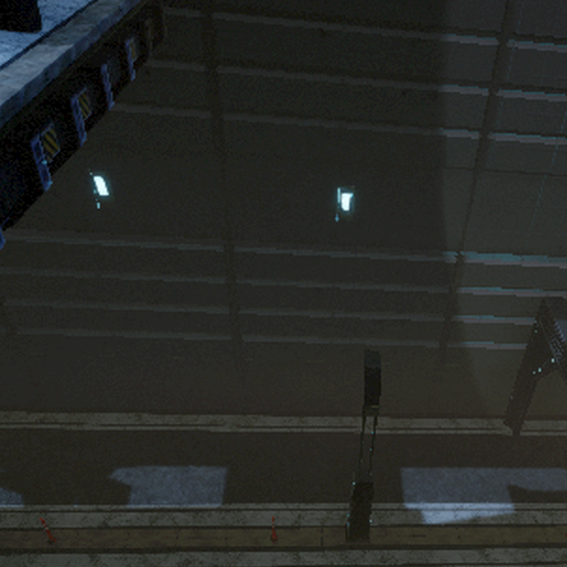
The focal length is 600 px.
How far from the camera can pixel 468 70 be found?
529 inches

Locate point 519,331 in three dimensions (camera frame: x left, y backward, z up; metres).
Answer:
(-6.90, -16.79, -1.36)

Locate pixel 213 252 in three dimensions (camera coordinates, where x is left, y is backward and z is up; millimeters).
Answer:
(1640, -16198, 638)

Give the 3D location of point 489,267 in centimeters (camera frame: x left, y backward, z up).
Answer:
(-553, -1579, 42)

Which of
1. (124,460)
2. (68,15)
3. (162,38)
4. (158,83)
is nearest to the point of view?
(68,15)

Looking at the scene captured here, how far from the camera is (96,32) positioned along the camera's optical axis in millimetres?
7075

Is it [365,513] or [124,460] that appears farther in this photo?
[124,460]

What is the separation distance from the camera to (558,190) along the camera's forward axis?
14.8 m

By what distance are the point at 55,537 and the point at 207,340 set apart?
253 inches

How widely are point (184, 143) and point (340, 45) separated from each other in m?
4.00

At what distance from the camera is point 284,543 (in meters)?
15.1

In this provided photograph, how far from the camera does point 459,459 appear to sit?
17.3 m

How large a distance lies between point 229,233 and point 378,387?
19.9ft

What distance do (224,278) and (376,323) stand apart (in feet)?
14.1

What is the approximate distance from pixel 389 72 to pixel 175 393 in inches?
436

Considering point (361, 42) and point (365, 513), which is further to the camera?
point (365, 513)

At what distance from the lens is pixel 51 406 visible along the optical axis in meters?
19.7

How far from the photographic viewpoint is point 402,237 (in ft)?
51.8

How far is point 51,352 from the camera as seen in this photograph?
1823 centimetres

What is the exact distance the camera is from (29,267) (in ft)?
56.0

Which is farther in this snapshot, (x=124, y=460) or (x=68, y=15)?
(x=124, y=460)

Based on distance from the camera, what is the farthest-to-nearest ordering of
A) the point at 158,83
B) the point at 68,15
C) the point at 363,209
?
the point at 363,209
the point at 158,83
the point at 68,15

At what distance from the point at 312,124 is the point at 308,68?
43.6 inches
